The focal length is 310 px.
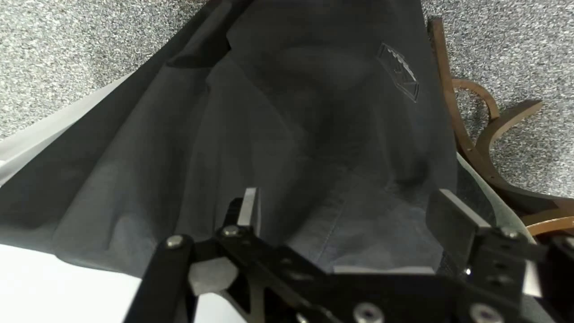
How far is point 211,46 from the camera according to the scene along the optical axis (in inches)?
11.26

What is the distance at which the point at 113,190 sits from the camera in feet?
0.641

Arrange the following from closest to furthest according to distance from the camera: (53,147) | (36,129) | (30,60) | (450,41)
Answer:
(53,147)
(36,129)
(450,41)
(30,60)

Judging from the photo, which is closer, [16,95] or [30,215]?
[30,215]

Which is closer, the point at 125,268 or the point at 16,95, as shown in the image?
the point at 125,268

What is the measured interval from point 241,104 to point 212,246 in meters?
0.130

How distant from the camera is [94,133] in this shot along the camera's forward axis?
0.942 feet

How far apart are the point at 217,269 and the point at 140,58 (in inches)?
37.26

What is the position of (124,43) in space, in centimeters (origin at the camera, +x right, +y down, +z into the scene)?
(-45.2, -33.7, 87.8)

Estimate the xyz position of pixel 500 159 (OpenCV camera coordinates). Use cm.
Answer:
(66.4, -0.5, 93.4)

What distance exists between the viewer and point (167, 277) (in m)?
0.091

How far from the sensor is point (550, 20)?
0.728 meters

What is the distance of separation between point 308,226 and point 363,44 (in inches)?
5.98

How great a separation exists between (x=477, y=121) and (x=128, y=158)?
947mm

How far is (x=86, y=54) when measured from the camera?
910 mm

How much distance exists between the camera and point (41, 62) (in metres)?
0.940

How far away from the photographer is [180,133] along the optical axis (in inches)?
8.94

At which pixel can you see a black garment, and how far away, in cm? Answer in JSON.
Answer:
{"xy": [287, 135], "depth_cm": 20.5}
